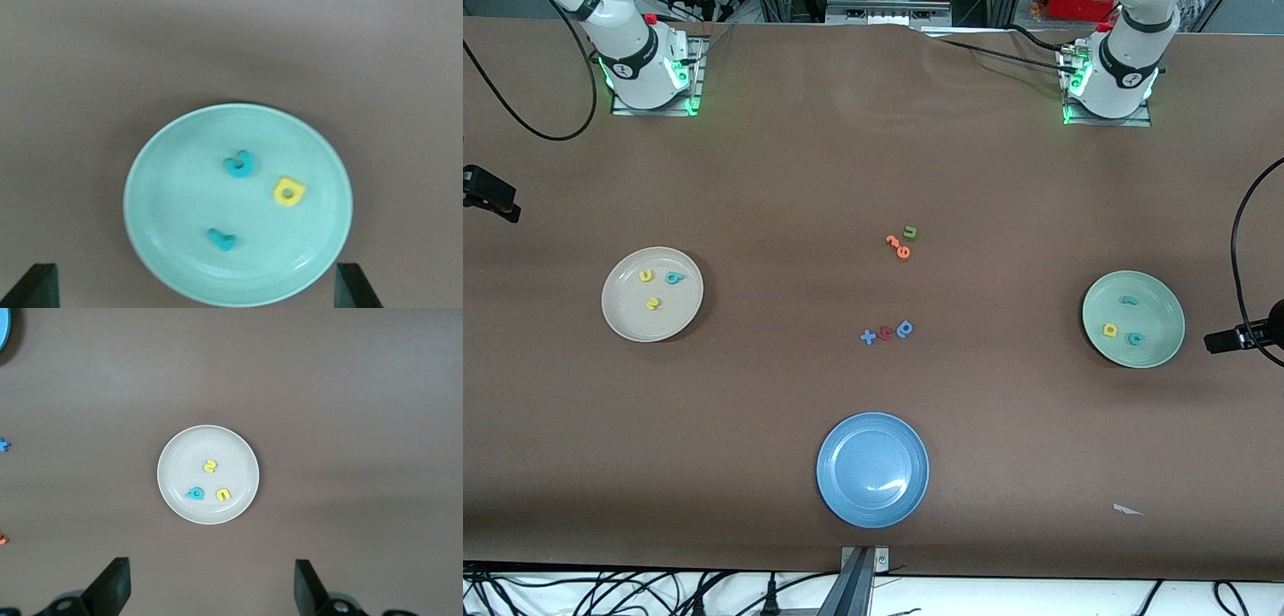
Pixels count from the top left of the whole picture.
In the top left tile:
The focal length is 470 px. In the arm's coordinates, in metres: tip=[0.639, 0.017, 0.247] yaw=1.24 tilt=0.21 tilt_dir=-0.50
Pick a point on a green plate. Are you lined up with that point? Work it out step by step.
Green plate: pixel (175, 189)
Where the gripper would land: (225, 82)
Offset right in the picture ≈ -0.047 m
Offset up in the picture ≈ -0.098 m
Picture right, in the arm's axes = (cos(yaw), sin(yaw)) = (cos(1.24), sin(1.24)) = (0.325, 0.946)
Picture up, in the arm's axes = (-sin(yaw), cos(yaw)) = (-0.946, 0.325)
Move = offset right × picture right + offset up × picture up = -0.047 × (0.325, 0.946) + (-0.098) × (-0.946, 0.325) = (0.077, -0.076) m
Target = tip + move = (0.639, 0.017) + (0.077, -0.076) = (0.716, -0.059) m
Distance to move = √(0.077² + (-0.076)²) = 0.108 m
Lined up (within 0.02 m)? 0.108 ≥ 0.02, so no
